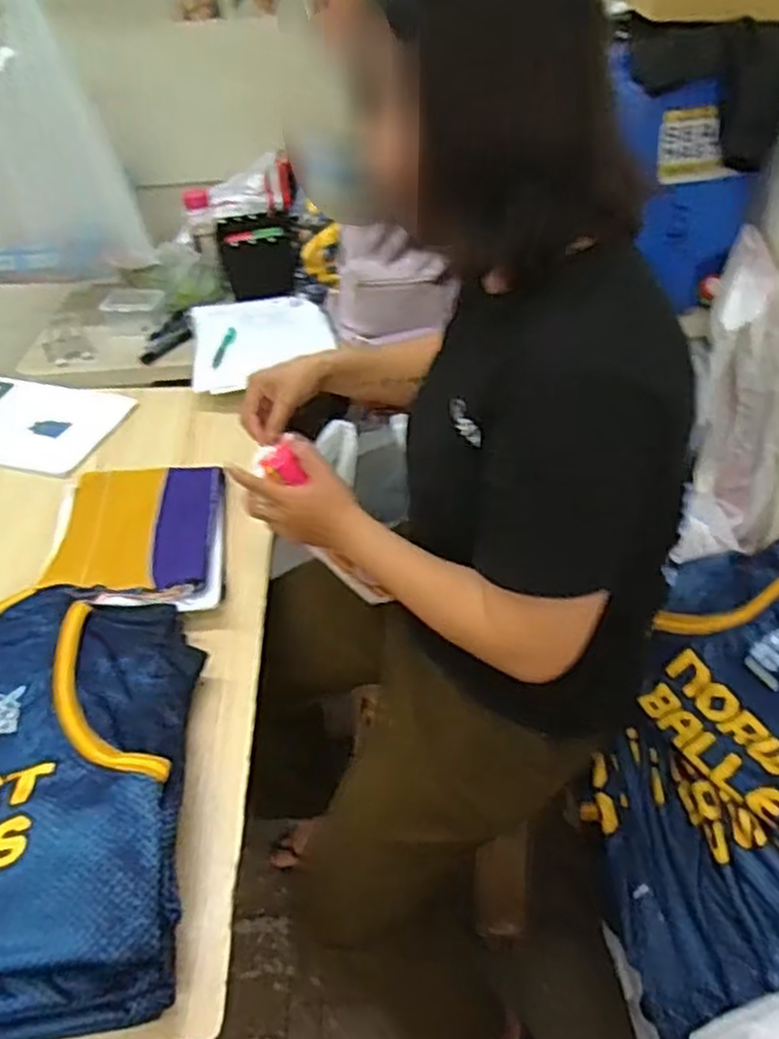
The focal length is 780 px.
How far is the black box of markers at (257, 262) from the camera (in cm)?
152.8
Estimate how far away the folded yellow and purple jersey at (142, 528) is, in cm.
101.8
